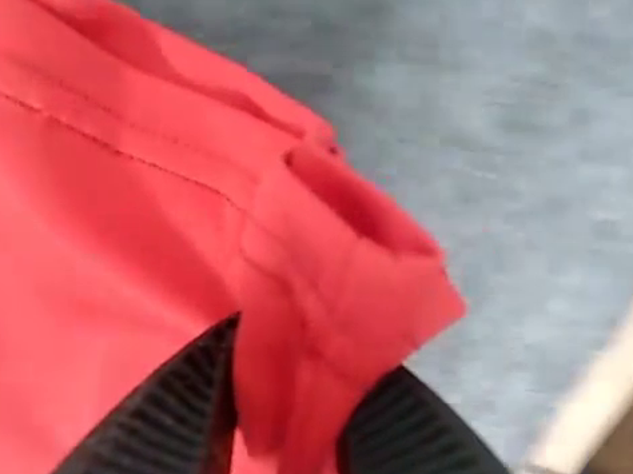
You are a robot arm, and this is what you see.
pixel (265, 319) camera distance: 12.6 cm.
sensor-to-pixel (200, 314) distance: 15.2 cm.
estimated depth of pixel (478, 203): 16.8 cm.
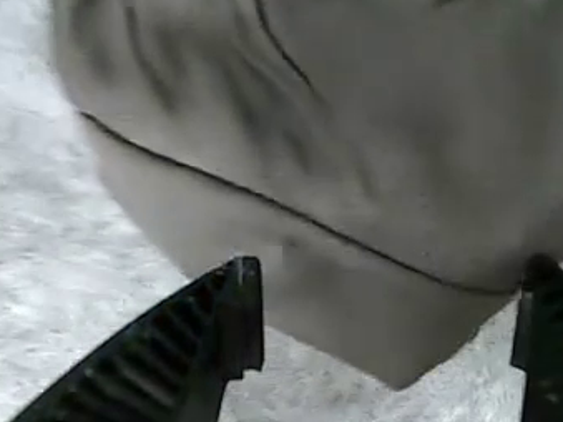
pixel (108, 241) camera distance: 18.0 cm.
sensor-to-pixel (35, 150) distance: 17.0 cm.
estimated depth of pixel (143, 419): 9.5 cm.
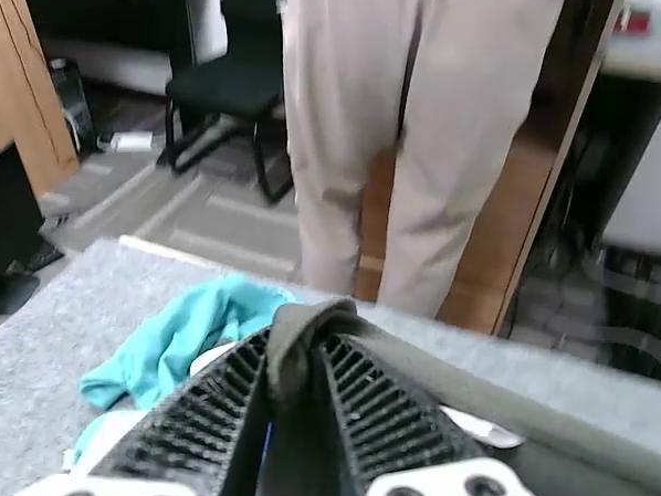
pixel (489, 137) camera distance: 72.6 cm.
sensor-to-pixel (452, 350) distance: 55.3 cm.
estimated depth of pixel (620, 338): 143.9 cm.
